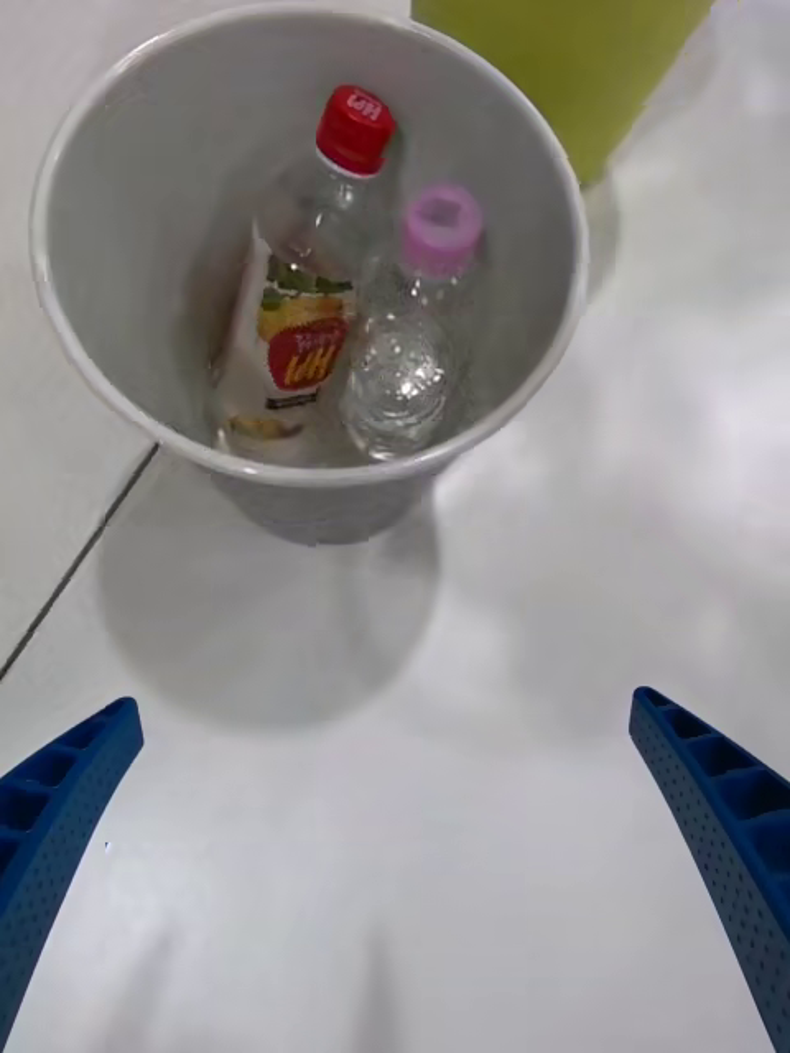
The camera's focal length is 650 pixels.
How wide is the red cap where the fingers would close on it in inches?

1.2 in.

